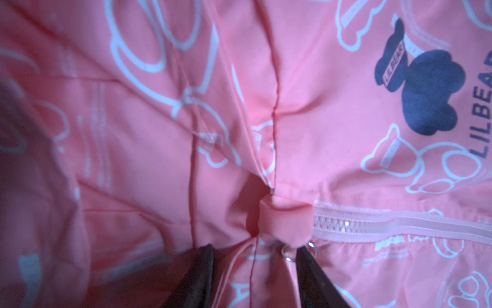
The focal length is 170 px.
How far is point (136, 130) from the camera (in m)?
0.07
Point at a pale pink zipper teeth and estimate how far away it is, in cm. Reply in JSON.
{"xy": [339, 226], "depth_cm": 9.6}
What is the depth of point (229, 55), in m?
0.07
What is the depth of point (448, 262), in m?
0.13
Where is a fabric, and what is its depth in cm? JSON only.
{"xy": [248, 127], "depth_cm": 7.7}
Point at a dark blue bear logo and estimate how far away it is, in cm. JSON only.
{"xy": [433, 77], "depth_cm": 10.2}
